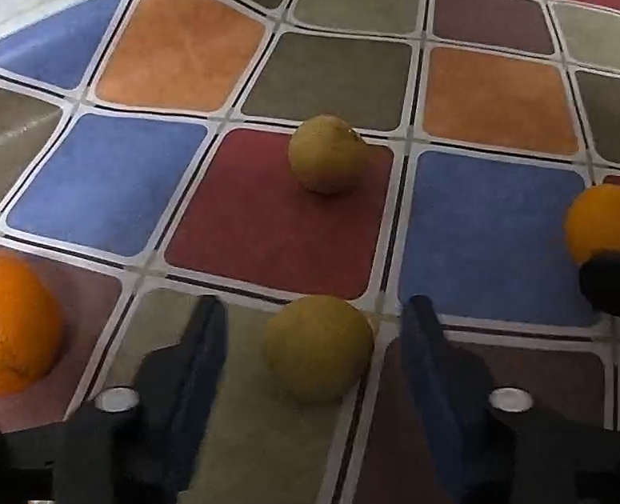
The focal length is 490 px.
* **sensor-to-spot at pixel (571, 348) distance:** 13.3 cm
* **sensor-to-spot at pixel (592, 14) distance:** 24.5 cm
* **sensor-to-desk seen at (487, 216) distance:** 16.3 cm
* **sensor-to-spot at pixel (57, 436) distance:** 7.5 cm
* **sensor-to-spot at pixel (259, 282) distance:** 15.3 cm
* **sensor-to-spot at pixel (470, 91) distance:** 20.2 cm
